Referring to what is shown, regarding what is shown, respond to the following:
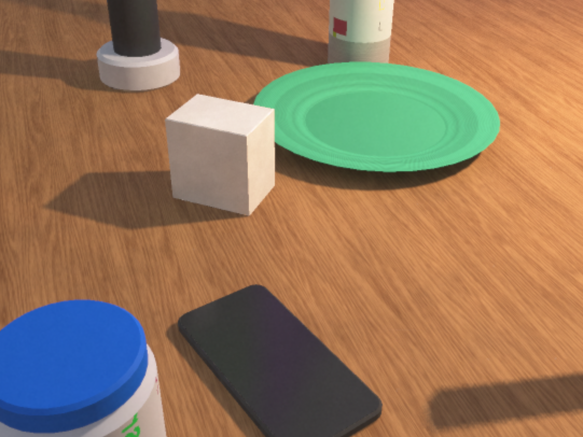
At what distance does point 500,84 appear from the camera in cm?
83.6

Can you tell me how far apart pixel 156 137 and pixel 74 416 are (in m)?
0.447

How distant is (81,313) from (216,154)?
0.842ft

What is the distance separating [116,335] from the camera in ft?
1.097

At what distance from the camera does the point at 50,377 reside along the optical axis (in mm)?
313

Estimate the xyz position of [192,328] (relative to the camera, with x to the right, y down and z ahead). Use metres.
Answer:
(-0.065, 0.073, 0.479)

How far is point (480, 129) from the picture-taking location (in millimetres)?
707

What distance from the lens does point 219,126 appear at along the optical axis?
1.875ft

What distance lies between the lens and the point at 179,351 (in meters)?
0.474

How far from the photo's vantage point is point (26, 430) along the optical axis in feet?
1.001

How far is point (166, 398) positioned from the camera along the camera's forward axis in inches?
17.36

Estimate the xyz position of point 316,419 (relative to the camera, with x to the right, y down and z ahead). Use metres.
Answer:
(0.015, 0.117, 0.416)

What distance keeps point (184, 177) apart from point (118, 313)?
0.273 m

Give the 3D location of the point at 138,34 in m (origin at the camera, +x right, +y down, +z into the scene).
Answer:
(-0.165, -0.199, 0.783)

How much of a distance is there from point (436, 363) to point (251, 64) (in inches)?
20.53

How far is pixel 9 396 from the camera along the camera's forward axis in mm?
305
